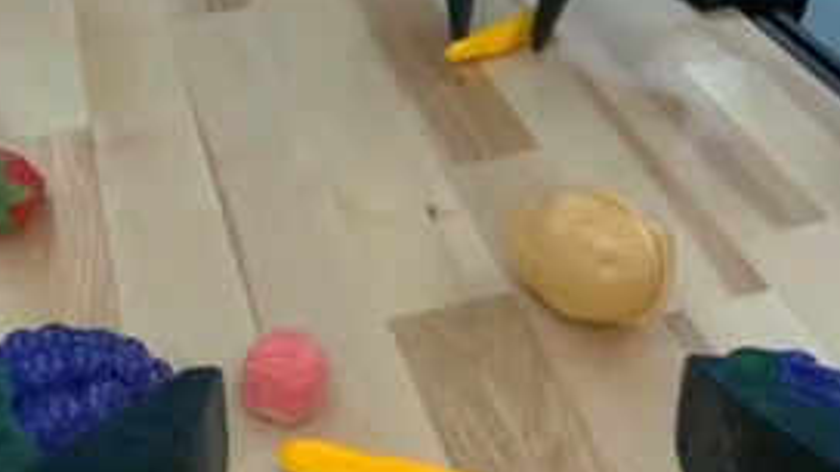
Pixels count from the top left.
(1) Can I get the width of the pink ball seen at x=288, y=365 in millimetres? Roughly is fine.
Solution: about 27 mm
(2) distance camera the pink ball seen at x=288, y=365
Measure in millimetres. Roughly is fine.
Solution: about 304 mm
